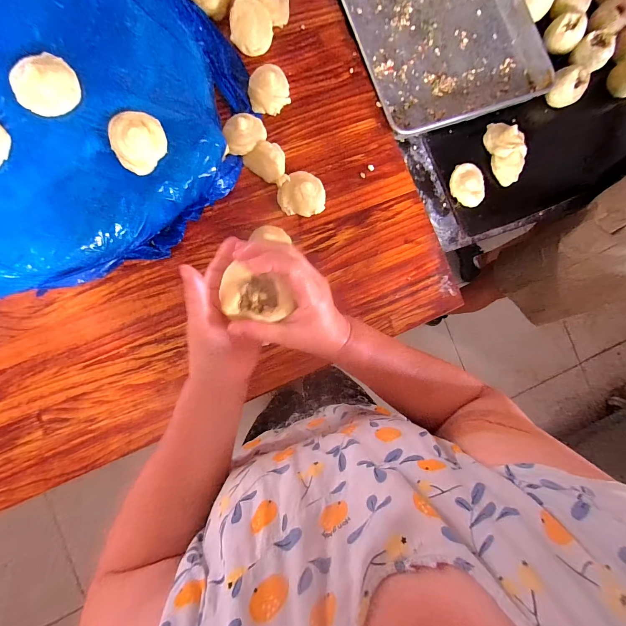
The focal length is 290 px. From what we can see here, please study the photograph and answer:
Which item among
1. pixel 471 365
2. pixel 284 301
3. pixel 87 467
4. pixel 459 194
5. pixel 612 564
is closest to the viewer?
pixel 612 564

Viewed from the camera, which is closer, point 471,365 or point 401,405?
point 401,405

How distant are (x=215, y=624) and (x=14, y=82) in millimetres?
646

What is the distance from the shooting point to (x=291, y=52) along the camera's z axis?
0.582 metres

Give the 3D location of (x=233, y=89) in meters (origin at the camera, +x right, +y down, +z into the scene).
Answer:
(-0.149, -0.420, 0.550)

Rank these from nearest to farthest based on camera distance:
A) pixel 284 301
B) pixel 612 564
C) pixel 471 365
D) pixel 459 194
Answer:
pixel 612 564 < pixel 284 301 < pixel 459 194 < pixel 471 365

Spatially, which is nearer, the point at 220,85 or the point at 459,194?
the point at 220,85

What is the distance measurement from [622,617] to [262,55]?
0.815 meters

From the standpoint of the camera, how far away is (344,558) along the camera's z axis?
191mm

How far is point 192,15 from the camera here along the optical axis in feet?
1.717

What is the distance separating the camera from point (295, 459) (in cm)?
27.6

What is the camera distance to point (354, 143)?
58.6cm

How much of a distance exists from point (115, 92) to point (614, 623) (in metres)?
0.718

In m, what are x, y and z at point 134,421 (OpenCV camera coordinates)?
(-0.311, 0.189, 0.511)

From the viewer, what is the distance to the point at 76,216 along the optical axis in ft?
1.439

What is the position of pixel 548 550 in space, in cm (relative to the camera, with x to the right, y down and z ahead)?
(13.5, 13.6, 16.8)

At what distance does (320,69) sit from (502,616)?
784mm

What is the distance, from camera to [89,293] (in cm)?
50.9

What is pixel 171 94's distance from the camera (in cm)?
47.8

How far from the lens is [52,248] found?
1.463 feet

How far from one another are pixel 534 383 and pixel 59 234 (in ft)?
5.965

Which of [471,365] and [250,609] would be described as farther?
[471,365]

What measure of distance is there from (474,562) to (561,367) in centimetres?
165.4
